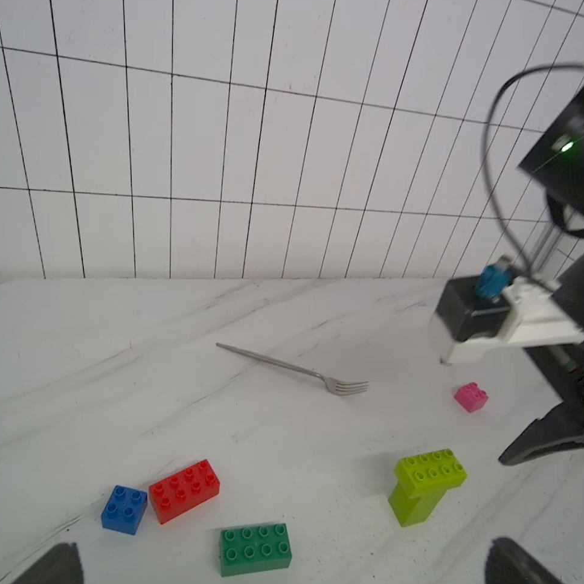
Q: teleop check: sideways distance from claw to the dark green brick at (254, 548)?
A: 1.7 cm to the left
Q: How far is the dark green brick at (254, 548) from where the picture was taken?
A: 35.9 cm
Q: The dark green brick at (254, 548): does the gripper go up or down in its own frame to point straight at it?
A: down
